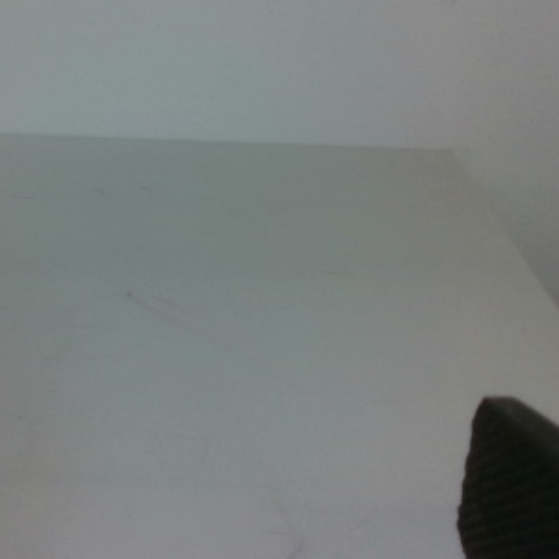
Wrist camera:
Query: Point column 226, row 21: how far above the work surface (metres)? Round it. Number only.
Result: 0.10
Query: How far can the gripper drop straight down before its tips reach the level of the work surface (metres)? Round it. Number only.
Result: 0.17
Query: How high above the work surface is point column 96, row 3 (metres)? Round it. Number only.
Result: 0.11
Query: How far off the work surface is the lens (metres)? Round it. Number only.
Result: 0.25
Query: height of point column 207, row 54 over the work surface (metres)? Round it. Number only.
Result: 0.07
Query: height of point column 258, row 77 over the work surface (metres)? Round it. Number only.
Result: 0.06
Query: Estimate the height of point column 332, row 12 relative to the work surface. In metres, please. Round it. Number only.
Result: 0.11
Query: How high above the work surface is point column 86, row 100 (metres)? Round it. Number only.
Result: 0.03
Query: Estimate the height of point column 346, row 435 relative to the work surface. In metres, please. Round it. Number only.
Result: 0.00
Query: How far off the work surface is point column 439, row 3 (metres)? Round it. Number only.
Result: 0.12
